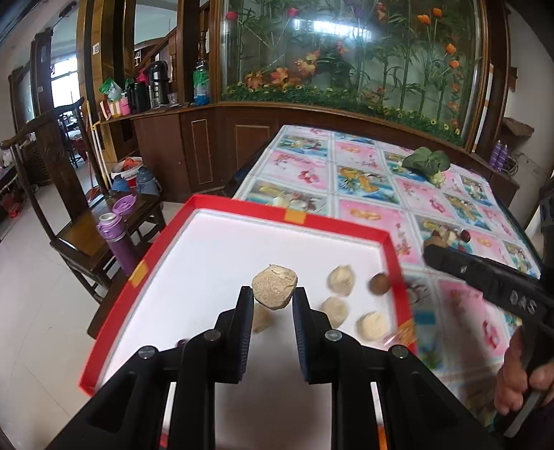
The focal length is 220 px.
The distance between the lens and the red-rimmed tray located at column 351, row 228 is 26.4 cm.
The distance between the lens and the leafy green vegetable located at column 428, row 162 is 45.4 cm.
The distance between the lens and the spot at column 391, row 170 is 48.8 cm.
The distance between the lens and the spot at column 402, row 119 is 113.1 cm.
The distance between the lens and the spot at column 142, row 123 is 120.7 cm.
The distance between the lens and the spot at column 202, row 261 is 22.3 cm.
